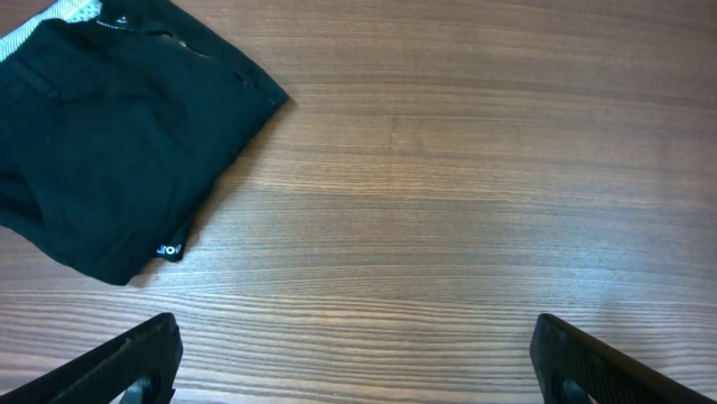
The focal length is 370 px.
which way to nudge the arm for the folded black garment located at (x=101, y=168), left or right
It's left for the folded black garment located at (x=101, y=168).

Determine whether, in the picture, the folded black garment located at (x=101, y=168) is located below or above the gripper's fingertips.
In the picture, the folded black garment located at (x=101, y=168) is above the gripper's fingertips.

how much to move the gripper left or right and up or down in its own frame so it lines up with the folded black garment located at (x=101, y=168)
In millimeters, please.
In the gripper's frame, pointing the fingers straight at the folded black garment located at (x=101, y=168) calls for a shift of 245mm left and 50mm down.

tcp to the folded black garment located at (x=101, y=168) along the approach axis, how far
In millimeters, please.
251mm in the pointing direction.

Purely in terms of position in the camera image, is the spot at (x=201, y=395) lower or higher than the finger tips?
In the camera image, the spot at (x=201, y=395) appears lower than the finger tips.

